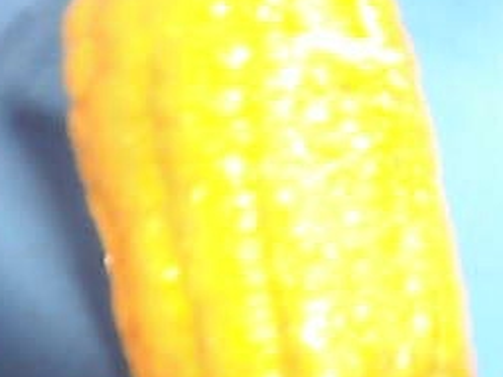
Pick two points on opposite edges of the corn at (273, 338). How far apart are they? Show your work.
Physical span ≈ 4.2 cm
Edge pixels: (133, 372), (461, 293)
Span in pixels = √((461 - 133)² + (372 - 293)²) = 337 px
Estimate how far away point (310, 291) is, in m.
0.101
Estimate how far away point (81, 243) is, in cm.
15.9
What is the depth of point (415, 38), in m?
0.200
